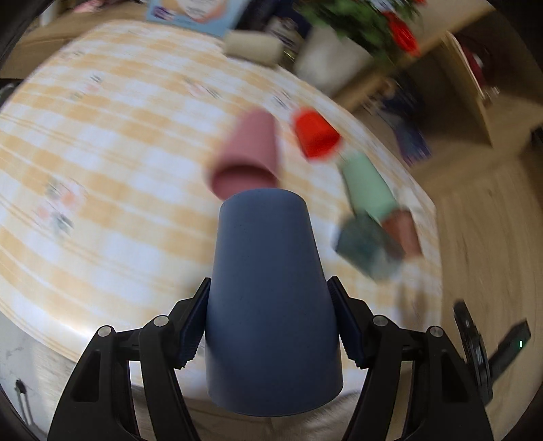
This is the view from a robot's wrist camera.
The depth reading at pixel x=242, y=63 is 13in.
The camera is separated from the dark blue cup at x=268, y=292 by 3in.
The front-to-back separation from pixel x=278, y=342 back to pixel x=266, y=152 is 4in.
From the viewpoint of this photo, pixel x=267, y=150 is 7in away.
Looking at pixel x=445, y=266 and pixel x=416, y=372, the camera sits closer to pixel x=416, y=372.
